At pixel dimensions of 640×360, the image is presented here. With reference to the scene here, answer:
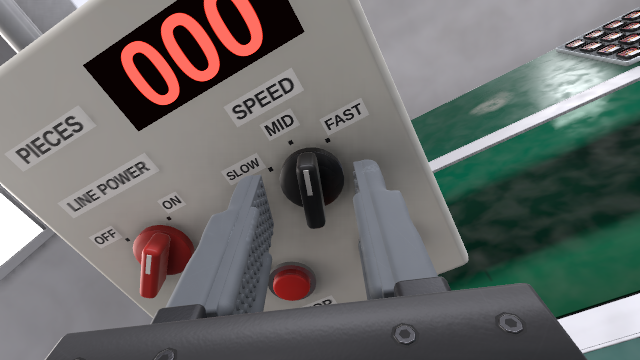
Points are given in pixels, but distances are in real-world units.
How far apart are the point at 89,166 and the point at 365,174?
137mm

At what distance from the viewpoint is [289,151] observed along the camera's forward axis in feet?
0.53

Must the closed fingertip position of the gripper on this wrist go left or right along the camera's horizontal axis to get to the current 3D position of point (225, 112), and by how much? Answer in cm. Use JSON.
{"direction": "left", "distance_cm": 4.0}

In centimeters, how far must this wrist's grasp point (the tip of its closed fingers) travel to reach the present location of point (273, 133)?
3.4

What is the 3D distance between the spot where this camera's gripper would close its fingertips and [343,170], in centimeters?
2.4

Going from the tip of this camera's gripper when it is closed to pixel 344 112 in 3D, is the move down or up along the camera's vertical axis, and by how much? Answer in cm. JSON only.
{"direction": "up", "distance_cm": 3.8}

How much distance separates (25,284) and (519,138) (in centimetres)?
191.1

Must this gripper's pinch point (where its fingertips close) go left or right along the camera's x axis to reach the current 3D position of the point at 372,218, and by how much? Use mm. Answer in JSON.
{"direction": "right", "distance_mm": 21}

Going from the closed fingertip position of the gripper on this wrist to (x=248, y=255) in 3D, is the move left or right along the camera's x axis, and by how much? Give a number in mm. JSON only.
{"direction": "left", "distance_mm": 19}

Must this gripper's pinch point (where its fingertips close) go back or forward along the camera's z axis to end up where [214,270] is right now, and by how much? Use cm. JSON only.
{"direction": "back", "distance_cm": 6.0}

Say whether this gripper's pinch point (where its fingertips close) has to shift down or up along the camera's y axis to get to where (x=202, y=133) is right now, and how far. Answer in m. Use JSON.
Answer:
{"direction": "up", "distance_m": 0.029}

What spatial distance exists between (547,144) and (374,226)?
0.68 meters

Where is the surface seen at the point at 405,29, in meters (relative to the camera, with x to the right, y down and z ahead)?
(0.592, -1.042, 2.302)

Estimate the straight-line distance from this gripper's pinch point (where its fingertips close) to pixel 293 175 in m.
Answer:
0.01

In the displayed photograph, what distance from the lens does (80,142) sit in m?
0.16

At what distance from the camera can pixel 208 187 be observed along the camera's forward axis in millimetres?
171

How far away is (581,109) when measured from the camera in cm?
66.9

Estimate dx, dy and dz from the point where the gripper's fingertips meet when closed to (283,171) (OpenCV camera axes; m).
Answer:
(-0.014, -0.011, 0.007)

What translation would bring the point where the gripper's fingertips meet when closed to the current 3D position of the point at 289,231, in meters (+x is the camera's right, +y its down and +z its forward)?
(-0.013, 0.022, 0.031)

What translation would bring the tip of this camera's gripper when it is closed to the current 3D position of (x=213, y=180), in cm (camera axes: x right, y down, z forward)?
(-5.0, -0.6, 1.6)
